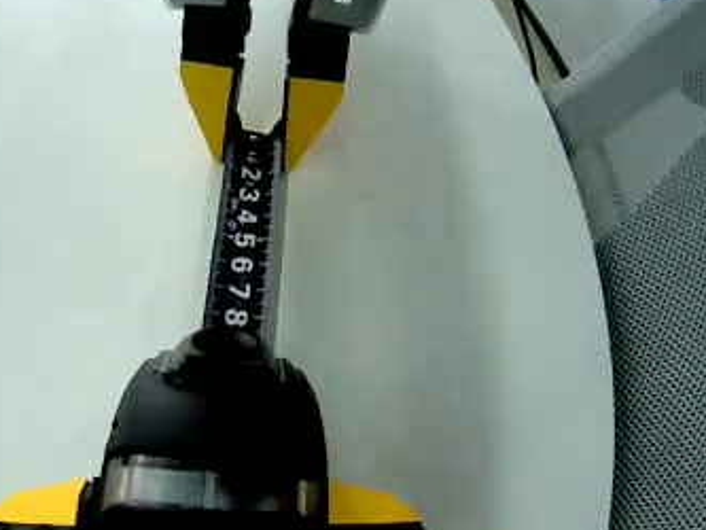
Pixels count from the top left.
**Taking depth into account, what's the distance between the black tape measure case located at <208, 507> and the spot at <32, 223>? Give it in cm. Tell me briefly.**
Just about 14.9 centimeters.

**What's the depth to the black tape measure case located at <208, 507>? Give it in cm. Tell me briefly.**
6.0 centimeters from the camera.

**distance from the spot at <92, 45> to the spot at <539, 355>? Give it in cm. Tell me briefly.**
Around 28.0 centimeters, point to point.

**Tell me the distance between the camera and the spot at <333, 196>. Give it in cm. Tell me briefly.**
Depth: 19.3 centimeters.

**Give me the range from the camera to the spot at <336, 452>. Give it in cm. Answer in a sentence.**
The camera is 14.8 centimeters from the spot at <336, 452>.

**how much further back is the spot at <539, 355> compared to the spot at <32, 223>
Give it in cm. Answer in a sentence.**
The gap is 4.6 centimeters.

